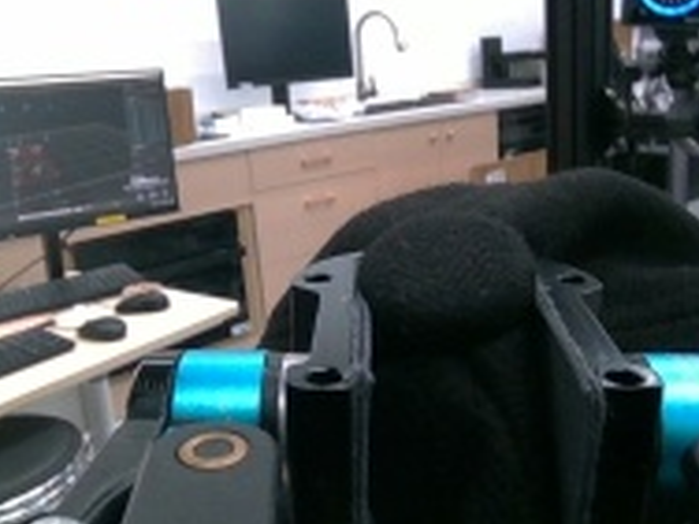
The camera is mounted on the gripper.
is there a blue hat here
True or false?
false
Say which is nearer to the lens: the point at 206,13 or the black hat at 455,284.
the black hat at 455,284
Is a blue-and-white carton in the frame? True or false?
false
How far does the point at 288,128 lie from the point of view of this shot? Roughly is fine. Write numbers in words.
ten feet
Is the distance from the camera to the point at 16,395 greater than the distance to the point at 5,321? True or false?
false
